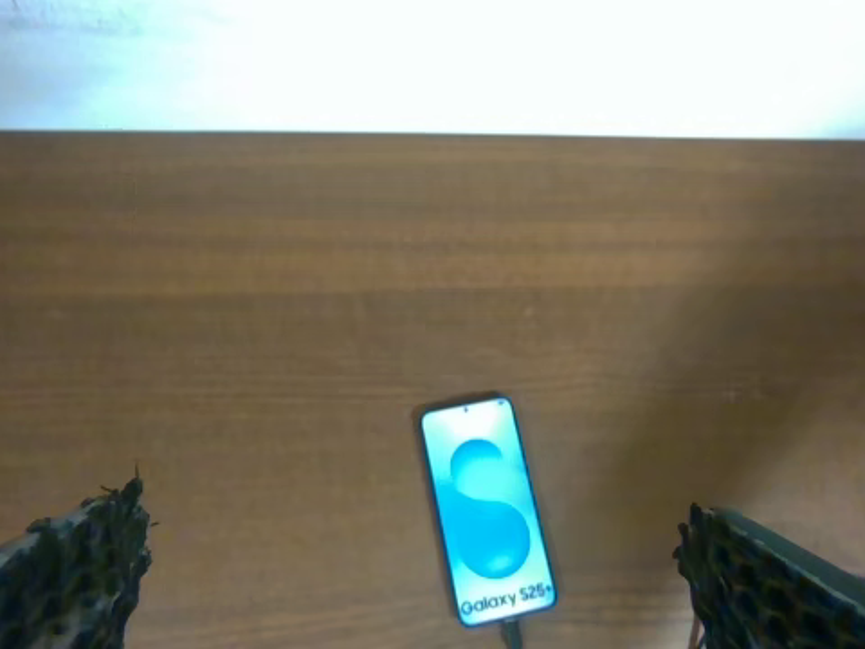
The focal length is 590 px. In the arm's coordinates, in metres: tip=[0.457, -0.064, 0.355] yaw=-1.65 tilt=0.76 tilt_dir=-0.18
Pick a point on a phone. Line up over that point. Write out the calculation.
Phone: pixel (471, 435)
Where the gripper would land: (376, 511)
Error right in the image ≈ 0.072 m
Error up in the image ≈ 0.057 m
Image right, in the arm's axes = (cos(yaw), sin(yaw)) = (cos(-1.65), sin(-1.65)) = (-0.079, -0.997)
Image up, in the arm's axes = (-sin(yaw), cos(yaw)) = (0.997, -0.079)
Move = error right × image right + error up × image up = 0.072 × (-0.079, -0.997) + 0.057 × (0.997, -0.079) = (0.051, -0.076) m
Goal = tip + move = (0.457, -0.064) + (0.051, -0.076) = (0.508, -0.140) m
Distance to move = √(0.051² + (-0.076)²) = 0.092 m
Already lined up (within 0.02 m)? 0.092 ≥ 0.02, so no
